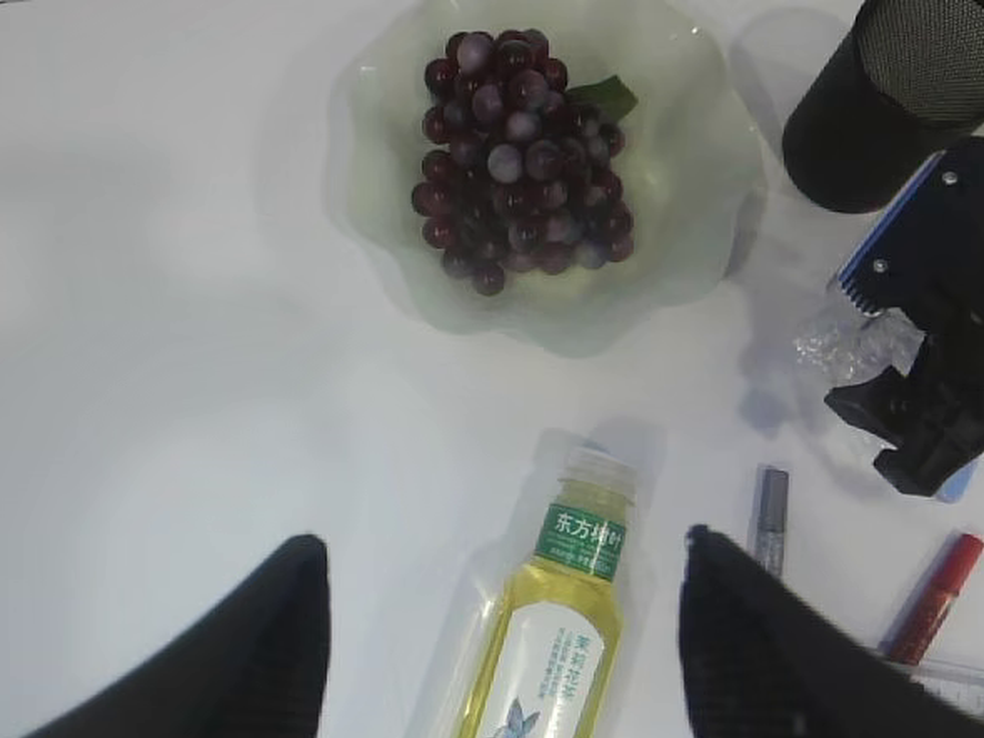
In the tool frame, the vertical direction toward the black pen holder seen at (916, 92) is up.
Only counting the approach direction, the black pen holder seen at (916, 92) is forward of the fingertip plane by 0.320 metres.
